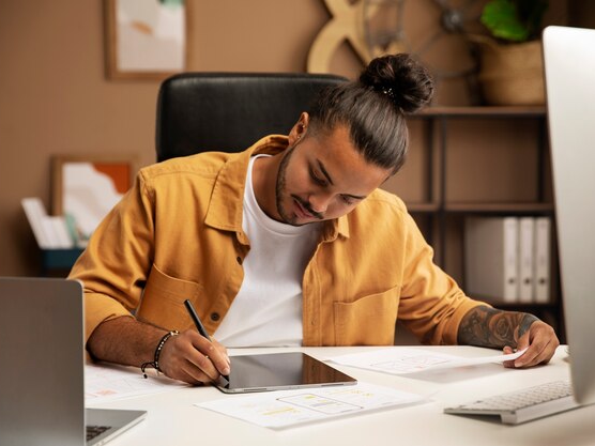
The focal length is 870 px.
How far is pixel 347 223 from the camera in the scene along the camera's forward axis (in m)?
1.69

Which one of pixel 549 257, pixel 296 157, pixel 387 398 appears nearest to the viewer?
pixel 387 398

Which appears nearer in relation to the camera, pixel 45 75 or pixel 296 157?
pixel 296 157

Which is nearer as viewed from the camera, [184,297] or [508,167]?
[184,297]

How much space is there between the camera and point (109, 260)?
5.11ft

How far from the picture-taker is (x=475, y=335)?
1.56 meters

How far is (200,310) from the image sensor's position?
1632mm

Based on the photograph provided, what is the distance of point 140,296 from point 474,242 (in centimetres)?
208

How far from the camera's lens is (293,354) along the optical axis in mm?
1360

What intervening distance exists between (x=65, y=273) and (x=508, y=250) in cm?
173

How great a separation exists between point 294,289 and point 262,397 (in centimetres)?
59

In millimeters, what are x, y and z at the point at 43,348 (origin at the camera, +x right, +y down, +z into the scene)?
(-229, 113, 785)

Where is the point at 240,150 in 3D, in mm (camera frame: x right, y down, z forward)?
(-121, -154, 1840)

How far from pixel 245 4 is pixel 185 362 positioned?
2.54 metres

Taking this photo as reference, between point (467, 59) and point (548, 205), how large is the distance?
0.68m

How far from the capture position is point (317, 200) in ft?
4.94

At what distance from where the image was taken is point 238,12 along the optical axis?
11.4 feet

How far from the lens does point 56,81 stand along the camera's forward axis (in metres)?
3.43

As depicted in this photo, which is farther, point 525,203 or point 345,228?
point 525,203

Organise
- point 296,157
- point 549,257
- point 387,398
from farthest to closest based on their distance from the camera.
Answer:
point 549,257
point 296,157
point 387,398

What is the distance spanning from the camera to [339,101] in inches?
60.8

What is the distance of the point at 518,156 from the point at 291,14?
1.09m

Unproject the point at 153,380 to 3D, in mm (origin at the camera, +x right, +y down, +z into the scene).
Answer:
(-198, 216, 1198)
